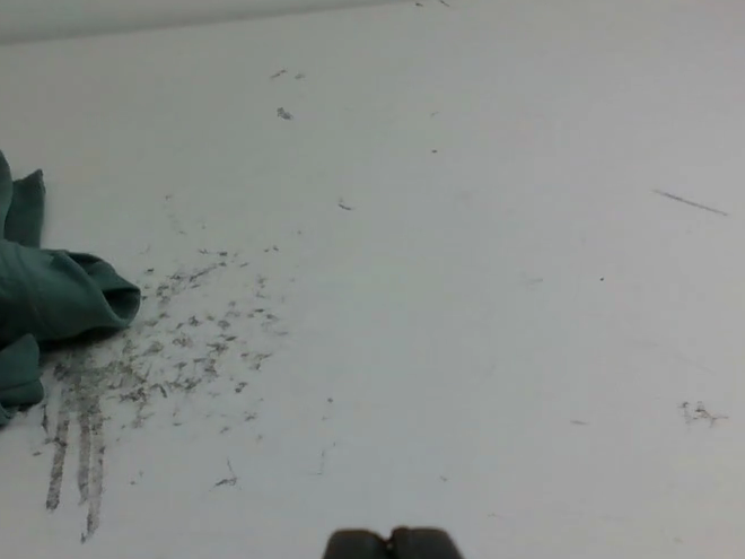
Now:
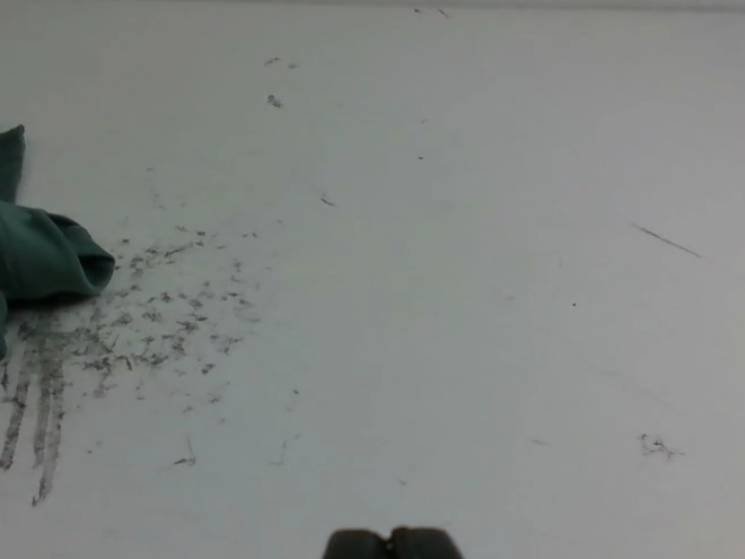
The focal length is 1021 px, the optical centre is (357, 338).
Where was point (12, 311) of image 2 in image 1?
[46, 352]
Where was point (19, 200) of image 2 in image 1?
[44, 243]
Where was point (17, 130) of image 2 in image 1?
[35, 175]
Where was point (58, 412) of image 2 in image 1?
[98, 447]
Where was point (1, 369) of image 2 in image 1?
[41, 411]
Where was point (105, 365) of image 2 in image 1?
[140, 395]
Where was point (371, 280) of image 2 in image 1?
[395, 280]
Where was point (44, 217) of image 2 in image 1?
[66, 257]
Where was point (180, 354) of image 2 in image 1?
[212, 375]
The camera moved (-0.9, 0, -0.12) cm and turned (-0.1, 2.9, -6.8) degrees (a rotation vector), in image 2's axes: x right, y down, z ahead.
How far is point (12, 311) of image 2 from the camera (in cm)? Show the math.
In image 1: (46, 352)
Lens distortion: small
With the camera's turn undone = (46, 352) rotated by (0.1, -2.9, 6.8) degrees = (-11, 310)
Parallax in x = -11 − 12 = -23 px
Pixels from centre = -11 − 357 = -368 px
Depth = (focal length × move right − pixels from centre × move ahead) ÷ parallax = (1021 × (-0.9) − (-368) × (-0.12)) ÷ (-23) = (-918.9 − 44.16) ÷ (-23) = -963.06 ÷ (-23) = 41.9 cm
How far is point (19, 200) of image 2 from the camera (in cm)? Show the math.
In image 1: (44, 243)
Lens distortion: small
With the camera's turn undone = (44, 243) rotated by (0.1, -2.9, 6.8) degrees = (0, 199)
Parallax in x = 0 − 19 = -19 px
Pixels from centre = 0 − 357 = -357 px
Depth = (focal length × move right − pixels from centre × move ahead) ÷ parallax = (1021 × (-0.9) − (-357) × (-0.12)) ÷ (-19) = (-918.9 − 42.84) ÷ (-19) = -961.74 ÷ (-19) = 50.6 cm
